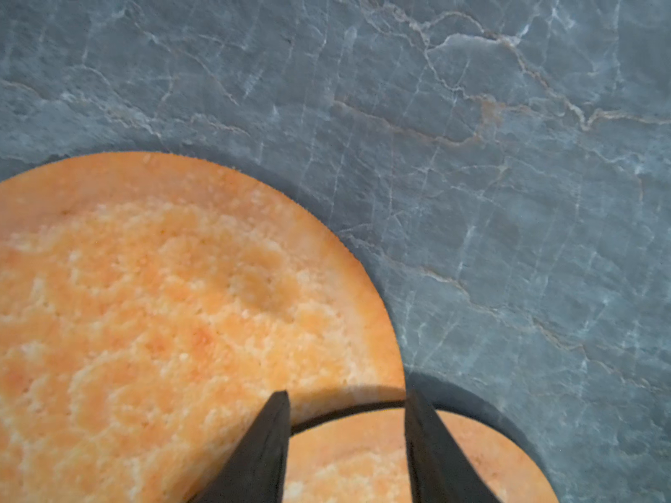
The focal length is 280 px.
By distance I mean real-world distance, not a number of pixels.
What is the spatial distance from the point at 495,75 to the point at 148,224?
0.151 metres

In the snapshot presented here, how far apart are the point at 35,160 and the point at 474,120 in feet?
0.570

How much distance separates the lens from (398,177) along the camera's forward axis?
0.391 feet

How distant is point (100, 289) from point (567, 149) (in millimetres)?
203

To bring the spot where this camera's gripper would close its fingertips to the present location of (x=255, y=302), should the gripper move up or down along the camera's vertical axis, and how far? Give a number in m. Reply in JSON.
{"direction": "up", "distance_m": 0.030}

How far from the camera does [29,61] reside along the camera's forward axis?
0.103 metres

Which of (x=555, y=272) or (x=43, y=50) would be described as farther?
(x=555, y=272)

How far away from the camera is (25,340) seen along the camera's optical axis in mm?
111

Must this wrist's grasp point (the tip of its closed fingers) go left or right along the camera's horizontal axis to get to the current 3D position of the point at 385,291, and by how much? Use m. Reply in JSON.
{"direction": "right", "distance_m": 0.021}

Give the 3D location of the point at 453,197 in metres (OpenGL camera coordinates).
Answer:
(0.052, 0.022, -0.122)

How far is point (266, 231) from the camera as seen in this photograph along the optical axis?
0.371ft

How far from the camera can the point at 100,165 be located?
10.5 cm

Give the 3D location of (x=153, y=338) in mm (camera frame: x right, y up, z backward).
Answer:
(-74, -33, -115)

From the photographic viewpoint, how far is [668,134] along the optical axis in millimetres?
127

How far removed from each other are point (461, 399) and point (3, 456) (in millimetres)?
196

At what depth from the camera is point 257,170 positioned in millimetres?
114

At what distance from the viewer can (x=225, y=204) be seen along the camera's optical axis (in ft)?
0.363

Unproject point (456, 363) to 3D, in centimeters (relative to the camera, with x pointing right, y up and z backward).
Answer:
(5.8, -5.0, -13.4)

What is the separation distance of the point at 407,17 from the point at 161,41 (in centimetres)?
9.5

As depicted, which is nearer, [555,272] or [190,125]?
[190,125]

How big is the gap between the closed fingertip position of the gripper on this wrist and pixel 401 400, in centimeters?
4.5

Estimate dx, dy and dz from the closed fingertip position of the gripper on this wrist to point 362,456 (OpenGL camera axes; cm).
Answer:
(1.1, -3.8, -3.3)

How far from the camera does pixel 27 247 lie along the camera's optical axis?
0.349 ft

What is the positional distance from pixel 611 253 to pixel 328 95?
148 millimetres
